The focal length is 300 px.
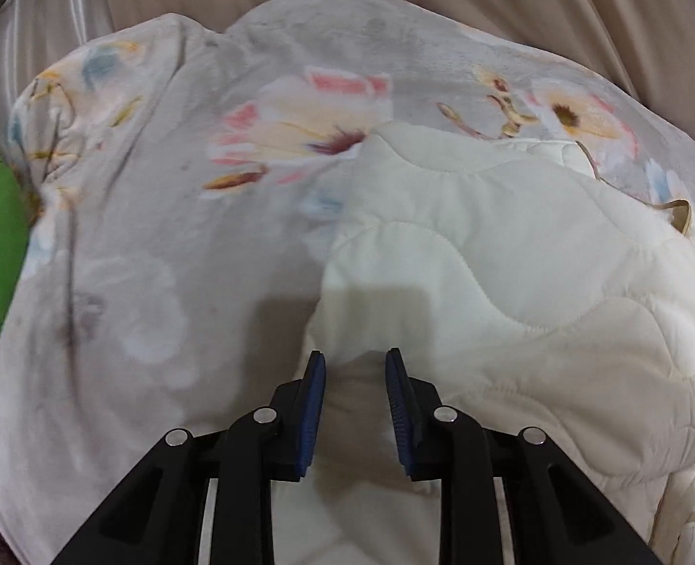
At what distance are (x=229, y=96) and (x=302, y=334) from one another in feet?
0.968

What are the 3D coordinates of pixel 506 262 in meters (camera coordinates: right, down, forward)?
(0.075, -0.009, 0.127)

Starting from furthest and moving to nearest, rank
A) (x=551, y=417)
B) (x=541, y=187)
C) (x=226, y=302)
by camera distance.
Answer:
(x=226, y=302)
(x=541, y=187)
(x=551, y=417)

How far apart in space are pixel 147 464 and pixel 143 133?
37.6 centimetres

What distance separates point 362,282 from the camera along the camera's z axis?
0.137m

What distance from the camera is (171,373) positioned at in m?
0.148

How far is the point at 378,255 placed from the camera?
13.9 centimetres

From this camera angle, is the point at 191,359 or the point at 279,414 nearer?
the point at 279,414

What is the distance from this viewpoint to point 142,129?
0.904 ft

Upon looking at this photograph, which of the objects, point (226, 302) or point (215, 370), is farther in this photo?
point (226, 302)

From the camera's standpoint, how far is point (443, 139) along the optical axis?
0.158 metres

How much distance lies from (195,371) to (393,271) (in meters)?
0.122

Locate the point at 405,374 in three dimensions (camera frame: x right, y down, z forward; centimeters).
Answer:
(2.0, 3.2, 9.8)

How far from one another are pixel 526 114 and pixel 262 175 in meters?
0.284

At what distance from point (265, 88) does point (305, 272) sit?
0.789 ft

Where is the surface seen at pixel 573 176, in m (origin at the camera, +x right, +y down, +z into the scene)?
(0.140, -0.066, 0.137)

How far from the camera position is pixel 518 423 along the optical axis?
10.9cm

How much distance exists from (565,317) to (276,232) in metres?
0.179

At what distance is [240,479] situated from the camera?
2.10 inches

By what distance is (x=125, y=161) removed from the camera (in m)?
0.253

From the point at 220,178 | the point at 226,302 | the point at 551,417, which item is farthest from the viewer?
the point at 220,178

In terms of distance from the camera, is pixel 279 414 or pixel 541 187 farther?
pixel 541 187

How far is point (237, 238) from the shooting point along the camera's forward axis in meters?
0.193
